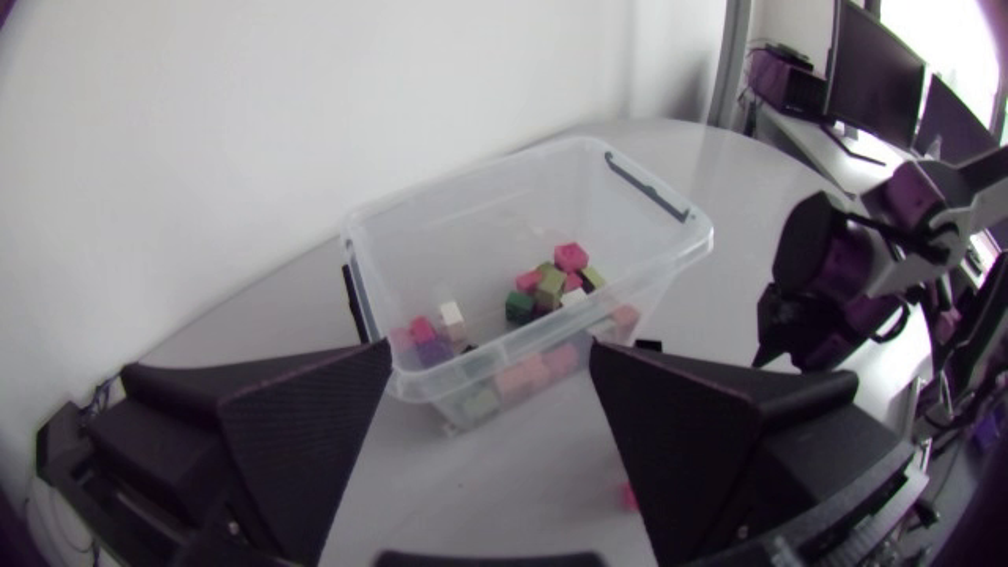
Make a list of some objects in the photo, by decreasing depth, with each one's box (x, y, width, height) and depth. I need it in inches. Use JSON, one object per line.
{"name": "pink cube", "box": [554, 243, 35, 29], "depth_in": 16.8}
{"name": "pink cube", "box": [515, 269, 28, 26], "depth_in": 16.5}
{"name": "green cube", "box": [580, 266, 26, 27], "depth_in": 16.3}
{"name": "green cube", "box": [506, 291, 30, 33], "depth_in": 15.7}
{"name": "white cube", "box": [439, 301, 27, 42], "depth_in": 15.3}
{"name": "pink cube", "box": [410, 317, 26, 28], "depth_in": 15.0}
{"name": "green cube", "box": [536, 268, 29, 42], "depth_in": 14.7}
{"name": "clear plastic bin", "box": [343, 137, 370, 293], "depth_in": 14.6}
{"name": "pink cube", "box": [543, 342, 35, 38], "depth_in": 12.9}
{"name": "pink cube", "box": [521, 353, 29, 36], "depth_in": 12.3}
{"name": "green cube", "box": [461, 387, 38, 35], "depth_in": 11.6}

